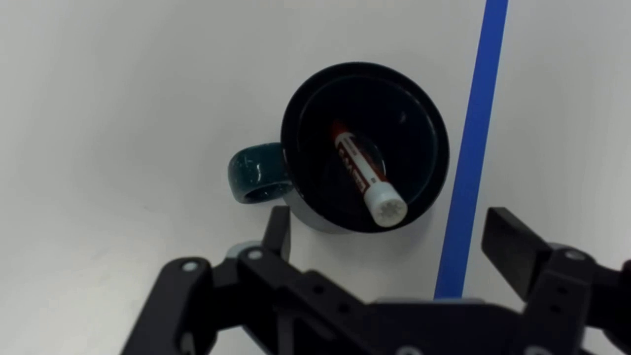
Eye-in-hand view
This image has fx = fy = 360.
Between the marker at column 364, row 169 and point column 48, row 86, the lens is nearest to the marker at column 364, row 169.
Between point column 256, row 16 and point column 267, row 272, the lens is nearest to point column 267, row 272.
Relative to the camera, point column 82, row 156 sits at a depth of 26.8 cm.
Point column 214, row 244 lies at roughly 27.2 cm from the camera.
The estimated depth of point column 44, row 22 from the camera is 28.3 cm.
Point column 182, row 74 has a depth from the camera of 29.4 cm.
distance from the marker at column 364, row 169 to point column 256, row 16 is roughly 19.0 cm
